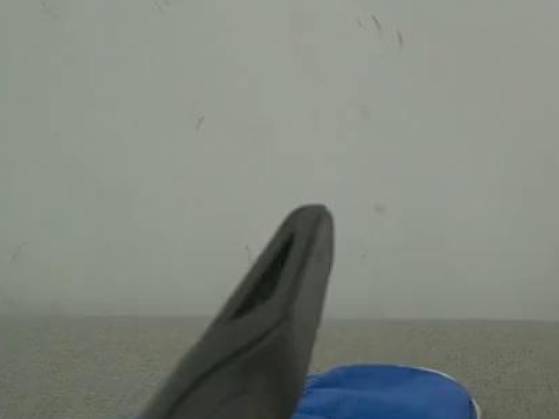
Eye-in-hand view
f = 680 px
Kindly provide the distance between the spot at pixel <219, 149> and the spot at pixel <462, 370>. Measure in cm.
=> About 30.3 cm.
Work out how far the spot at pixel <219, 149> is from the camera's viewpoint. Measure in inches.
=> 24.8 in from the camera.
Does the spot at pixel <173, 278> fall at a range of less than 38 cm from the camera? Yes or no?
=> No
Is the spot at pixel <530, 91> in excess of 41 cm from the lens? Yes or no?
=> Yes
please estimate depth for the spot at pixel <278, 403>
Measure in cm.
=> That's 9.2 cm.
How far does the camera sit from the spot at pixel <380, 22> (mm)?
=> It's about 536 mm away.
